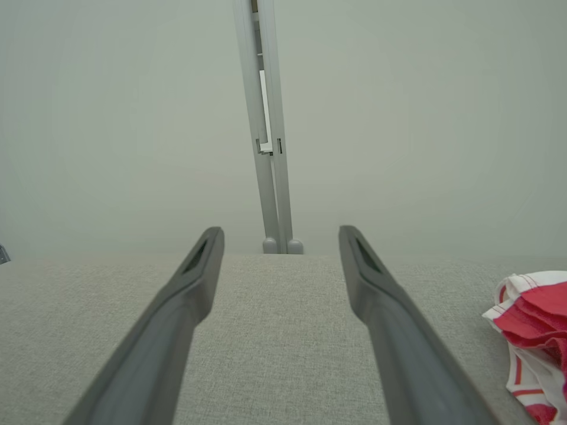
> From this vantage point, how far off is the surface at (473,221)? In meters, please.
It's about 0.675 m away.
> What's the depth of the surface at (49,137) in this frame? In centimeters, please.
78.7 cm or so.
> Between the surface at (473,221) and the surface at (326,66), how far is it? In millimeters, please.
The distance is about 474 mm.
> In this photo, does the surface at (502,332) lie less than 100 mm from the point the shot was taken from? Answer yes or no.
no
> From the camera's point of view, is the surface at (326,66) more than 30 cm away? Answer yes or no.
yes
